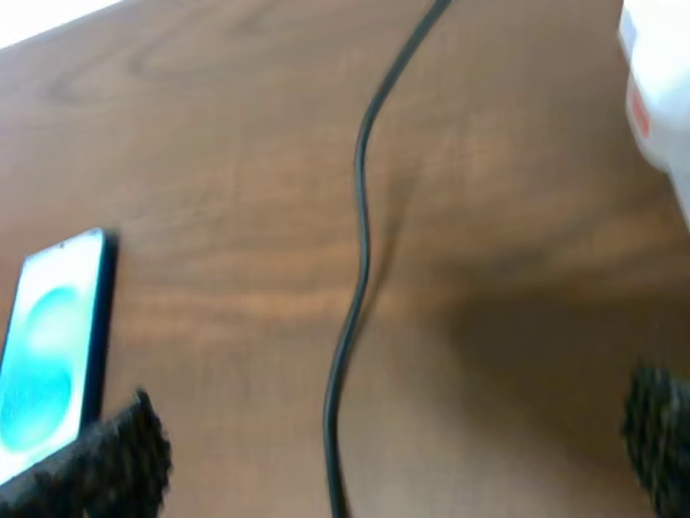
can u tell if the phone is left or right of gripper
left
